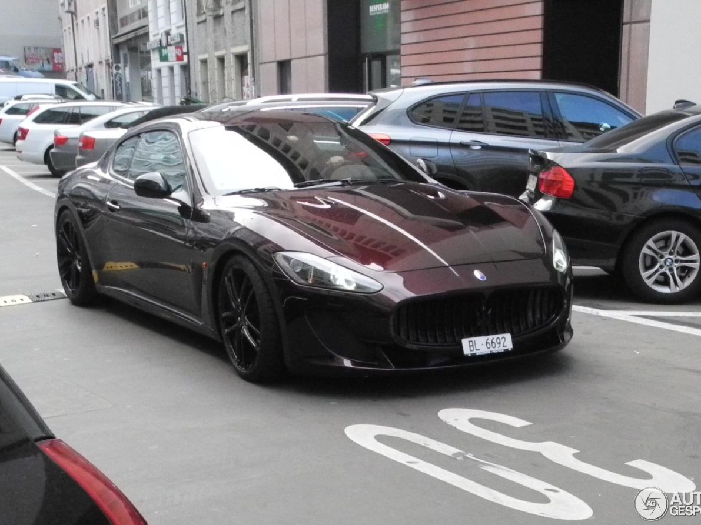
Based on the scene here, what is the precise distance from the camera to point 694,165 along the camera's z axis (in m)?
7.67

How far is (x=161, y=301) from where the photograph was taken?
6.67m

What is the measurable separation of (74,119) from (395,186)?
18832 mm

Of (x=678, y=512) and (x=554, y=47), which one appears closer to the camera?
(x=678, y=512)

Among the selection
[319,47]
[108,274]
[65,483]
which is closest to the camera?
[65,483]

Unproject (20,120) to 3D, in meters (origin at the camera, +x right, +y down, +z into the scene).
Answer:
(-10.01, -4.30, 31.97)

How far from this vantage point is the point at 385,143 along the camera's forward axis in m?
10.1

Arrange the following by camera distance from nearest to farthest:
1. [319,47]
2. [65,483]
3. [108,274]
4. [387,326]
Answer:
[65,483] < [387,326] < [108,274] < [319,47]

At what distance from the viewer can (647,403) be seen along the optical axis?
200 inches

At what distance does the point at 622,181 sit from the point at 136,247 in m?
3.50

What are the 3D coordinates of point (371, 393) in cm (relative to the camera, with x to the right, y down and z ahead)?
(11, 67, 539)

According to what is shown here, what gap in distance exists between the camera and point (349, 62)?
92.5 feet

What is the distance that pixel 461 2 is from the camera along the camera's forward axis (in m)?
21.0

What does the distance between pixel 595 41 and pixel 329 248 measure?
46.2 ft

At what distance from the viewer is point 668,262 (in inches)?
302

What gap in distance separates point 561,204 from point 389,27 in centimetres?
1895

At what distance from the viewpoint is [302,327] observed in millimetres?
5214

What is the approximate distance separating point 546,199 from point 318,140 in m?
2.10

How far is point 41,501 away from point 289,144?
496cm

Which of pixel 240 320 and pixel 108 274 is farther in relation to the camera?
pixel 108 274

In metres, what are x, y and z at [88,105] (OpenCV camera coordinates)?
(-5.93, -3.56, 23.90)

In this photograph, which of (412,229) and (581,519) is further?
(412,229)

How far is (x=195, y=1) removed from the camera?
40591mm
